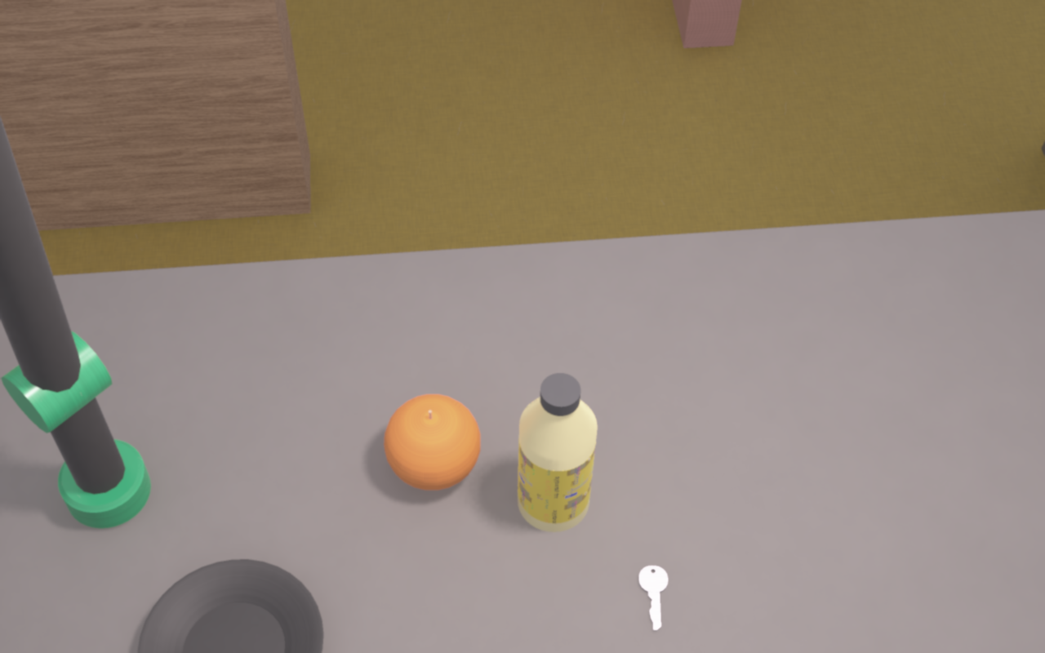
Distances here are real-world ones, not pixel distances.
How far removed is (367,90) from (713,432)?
5.493ft

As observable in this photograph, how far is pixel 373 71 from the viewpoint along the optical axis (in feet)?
8.934

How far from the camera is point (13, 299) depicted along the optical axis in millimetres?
871

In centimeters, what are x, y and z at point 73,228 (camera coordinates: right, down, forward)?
(-81.3, -17.6, 247.1)

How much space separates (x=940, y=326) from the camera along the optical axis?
1256 mm

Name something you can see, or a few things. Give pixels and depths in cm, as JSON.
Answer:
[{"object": "key", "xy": [653, 590], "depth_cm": 109.2}]

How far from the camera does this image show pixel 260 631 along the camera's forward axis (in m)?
1.066

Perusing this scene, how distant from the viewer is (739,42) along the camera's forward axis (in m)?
2.787

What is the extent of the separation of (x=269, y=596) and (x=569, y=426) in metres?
0.278

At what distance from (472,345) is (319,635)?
1.011 ft

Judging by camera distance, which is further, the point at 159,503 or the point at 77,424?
the point at 159,503

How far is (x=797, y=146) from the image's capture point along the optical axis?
8.586 feet

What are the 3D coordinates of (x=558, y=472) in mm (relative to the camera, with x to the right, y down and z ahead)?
(28, 112, 1046)

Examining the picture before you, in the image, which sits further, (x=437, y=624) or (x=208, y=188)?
(x=208, y=188)

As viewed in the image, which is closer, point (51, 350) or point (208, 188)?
point (51, 350)

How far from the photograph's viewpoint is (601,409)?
119.7 centimetres

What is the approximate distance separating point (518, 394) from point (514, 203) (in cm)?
134.7

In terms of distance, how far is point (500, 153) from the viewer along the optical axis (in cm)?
259.6
